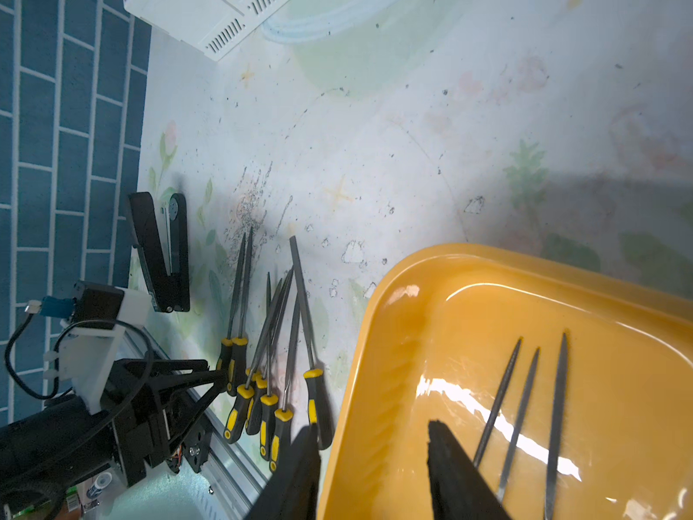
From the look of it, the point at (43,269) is 541 mm from the camera.
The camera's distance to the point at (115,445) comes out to 227 mm.
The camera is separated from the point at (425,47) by 203 mm.
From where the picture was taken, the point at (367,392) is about 168 mm away.
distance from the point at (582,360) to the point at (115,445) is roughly 318 mm
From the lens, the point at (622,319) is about 132 mm away.
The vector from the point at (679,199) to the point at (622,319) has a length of 56 mm.
